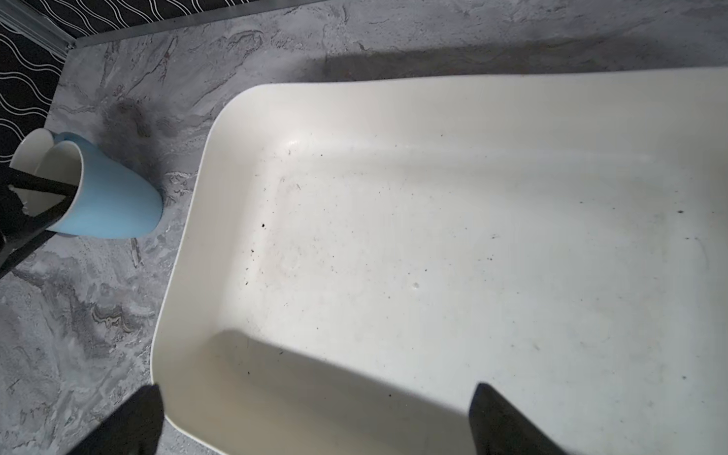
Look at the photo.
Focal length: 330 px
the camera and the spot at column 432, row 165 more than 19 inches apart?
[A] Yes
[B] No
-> B
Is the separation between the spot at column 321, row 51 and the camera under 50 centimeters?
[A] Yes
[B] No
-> A
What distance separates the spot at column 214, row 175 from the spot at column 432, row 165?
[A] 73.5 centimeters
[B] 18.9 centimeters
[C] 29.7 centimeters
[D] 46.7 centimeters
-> B
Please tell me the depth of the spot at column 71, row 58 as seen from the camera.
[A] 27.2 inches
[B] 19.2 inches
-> B
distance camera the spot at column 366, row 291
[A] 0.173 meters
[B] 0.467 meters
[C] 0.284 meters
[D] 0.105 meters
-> C
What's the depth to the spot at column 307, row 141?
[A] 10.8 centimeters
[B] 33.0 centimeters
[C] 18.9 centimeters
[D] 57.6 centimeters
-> B
